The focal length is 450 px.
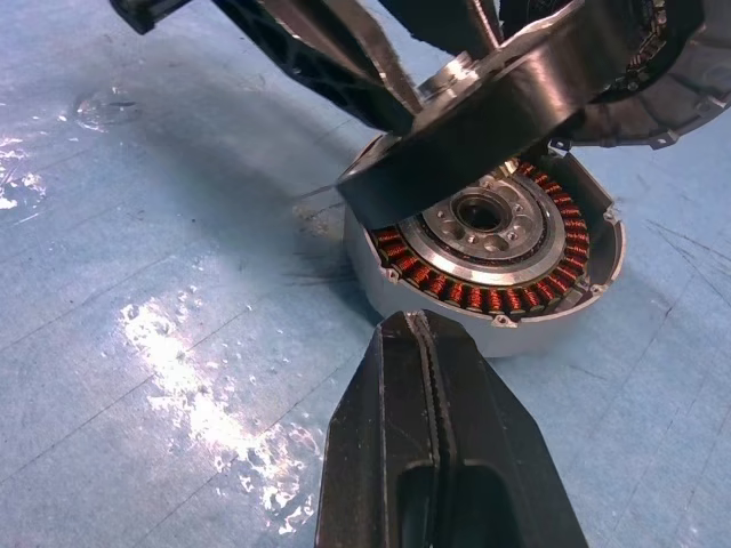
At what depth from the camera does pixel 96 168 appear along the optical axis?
17.9cm

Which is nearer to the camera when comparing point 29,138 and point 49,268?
point 49,268

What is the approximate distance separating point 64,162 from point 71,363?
0.297 feet

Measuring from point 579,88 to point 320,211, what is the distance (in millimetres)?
109

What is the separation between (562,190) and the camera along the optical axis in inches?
6.45

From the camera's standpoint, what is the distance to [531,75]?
94 millimetres

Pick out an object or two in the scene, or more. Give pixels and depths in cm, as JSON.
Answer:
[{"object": "motor housing", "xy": [492, 246], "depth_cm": 14.8}]

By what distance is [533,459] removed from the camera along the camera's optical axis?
0.197 ft

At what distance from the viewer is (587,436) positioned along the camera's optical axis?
14.6cm

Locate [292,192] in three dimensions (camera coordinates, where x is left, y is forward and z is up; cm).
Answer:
(2.8, 18.7, 3.5)

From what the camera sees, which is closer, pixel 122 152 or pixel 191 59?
pixel 122 152

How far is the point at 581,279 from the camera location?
14.5cm

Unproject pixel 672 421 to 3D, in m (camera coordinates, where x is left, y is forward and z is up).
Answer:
(-0.107, 0.153, -0.050)

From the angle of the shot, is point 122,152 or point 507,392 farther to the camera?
point 122,152

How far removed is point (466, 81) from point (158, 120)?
0.153m

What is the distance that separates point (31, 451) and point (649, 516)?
178 millimetres

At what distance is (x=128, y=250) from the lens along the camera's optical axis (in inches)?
6.30

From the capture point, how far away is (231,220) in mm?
174
